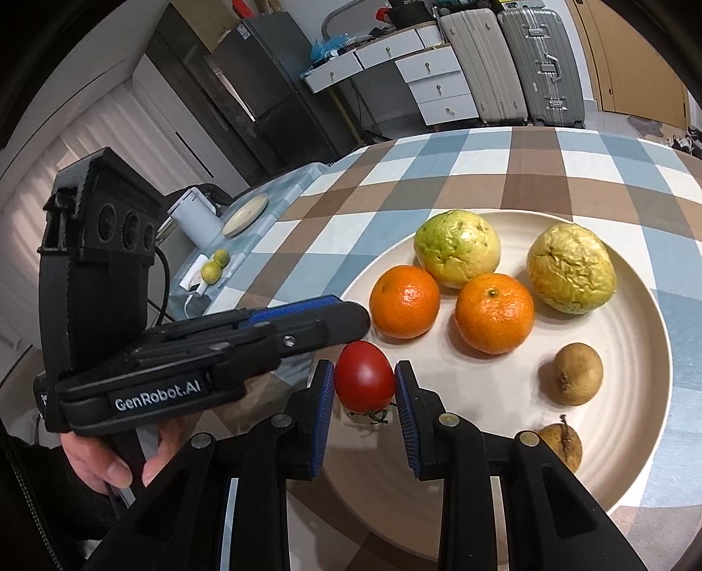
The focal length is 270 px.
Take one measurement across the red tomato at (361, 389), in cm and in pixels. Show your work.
True size ≈ 3.6 cm
Endpoints: (354, 415), (375, 345)
Size in pixels = √((375 − 354)² + (415 − 345)²) = 73 px
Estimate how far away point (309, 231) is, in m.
0.326
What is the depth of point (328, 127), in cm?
165.5
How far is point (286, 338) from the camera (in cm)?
11.3
